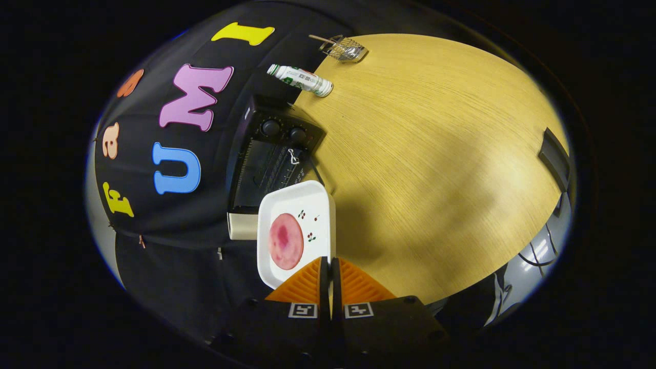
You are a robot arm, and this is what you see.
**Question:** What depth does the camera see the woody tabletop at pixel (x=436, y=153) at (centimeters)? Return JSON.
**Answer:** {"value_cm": 20.0}

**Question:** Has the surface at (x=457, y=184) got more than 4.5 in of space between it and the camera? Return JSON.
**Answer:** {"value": true}

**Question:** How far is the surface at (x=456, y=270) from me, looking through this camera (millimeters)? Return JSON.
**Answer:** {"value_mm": 156}

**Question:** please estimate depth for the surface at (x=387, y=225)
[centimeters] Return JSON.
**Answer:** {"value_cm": 25.7}

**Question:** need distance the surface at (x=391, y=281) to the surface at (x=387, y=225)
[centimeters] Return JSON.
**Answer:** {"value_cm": 11.5}

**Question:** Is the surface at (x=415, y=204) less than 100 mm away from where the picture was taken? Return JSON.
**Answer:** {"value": false}

